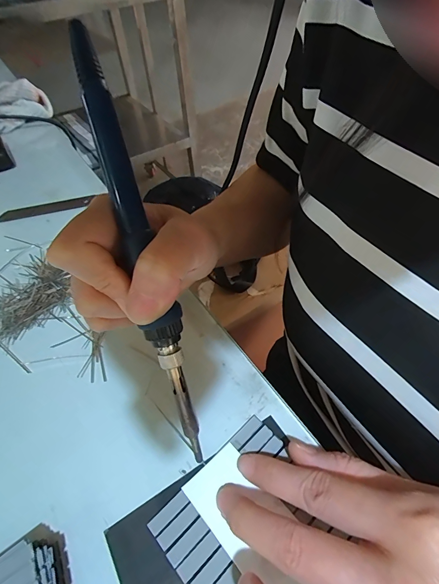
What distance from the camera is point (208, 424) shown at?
0.655ft

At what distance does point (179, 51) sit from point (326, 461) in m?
1.213

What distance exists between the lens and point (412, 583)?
4.34 inches

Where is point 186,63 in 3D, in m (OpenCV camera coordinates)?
(-0.107, -0.738, 1.057)

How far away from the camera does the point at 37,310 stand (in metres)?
0.258

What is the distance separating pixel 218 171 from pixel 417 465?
5.812ft

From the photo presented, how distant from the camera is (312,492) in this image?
0.148 metres

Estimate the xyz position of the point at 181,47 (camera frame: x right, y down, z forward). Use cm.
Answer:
(-11.9, -76.3, 102.1)

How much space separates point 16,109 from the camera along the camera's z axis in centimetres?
47.2

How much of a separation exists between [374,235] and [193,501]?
0.572ft

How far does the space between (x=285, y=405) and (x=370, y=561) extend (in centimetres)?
9.3

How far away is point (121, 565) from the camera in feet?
0.521

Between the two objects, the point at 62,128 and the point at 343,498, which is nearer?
the point at 343,498

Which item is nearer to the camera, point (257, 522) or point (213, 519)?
point (257, 522)

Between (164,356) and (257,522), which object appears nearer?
(257,522)

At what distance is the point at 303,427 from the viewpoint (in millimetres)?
195

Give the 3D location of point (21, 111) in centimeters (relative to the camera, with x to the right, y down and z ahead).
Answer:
(-28.7, -26.2, 47.6)

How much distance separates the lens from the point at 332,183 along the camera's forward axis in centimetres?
19.2

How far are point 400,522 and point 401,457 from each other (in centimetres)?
15.0

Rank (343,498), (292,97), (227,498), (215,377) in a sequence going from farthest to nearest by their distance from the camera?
1. (292,97)
2. (215,377)
3. (227,498)
4. (343,498)

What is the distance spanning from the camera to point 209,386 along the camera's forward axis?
21.4 cm

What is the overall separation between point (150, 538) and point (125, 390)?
82 millimetres

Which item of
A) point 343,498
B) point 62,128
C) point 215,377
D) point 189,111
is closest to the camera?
point 343,498
